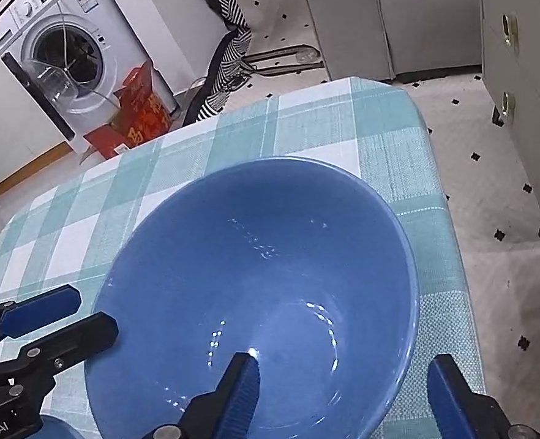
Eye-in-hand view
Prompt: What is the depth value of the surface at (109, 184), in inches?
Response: About 17 in

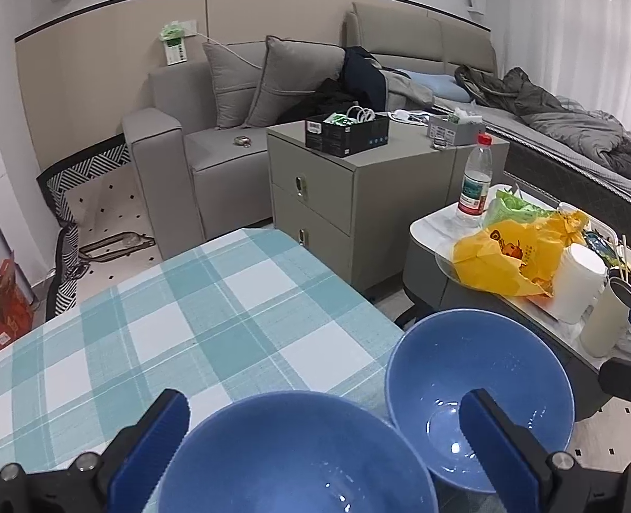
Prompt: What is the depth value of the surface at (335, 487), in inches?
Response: About 8 in

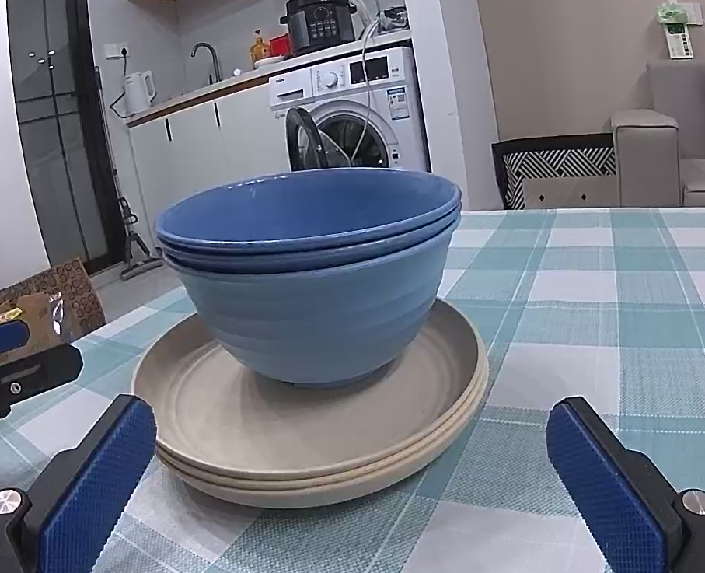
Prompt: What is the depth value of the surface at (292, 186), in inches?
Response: About 13 in

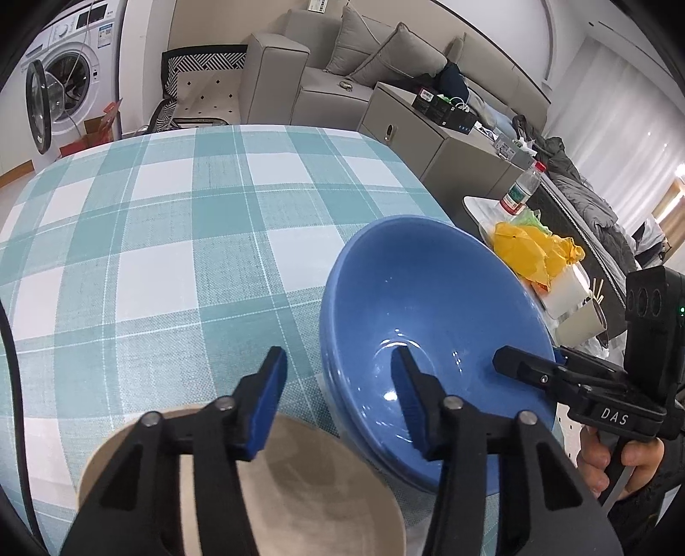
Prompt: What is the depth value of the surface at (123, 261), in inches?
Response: About 7 in

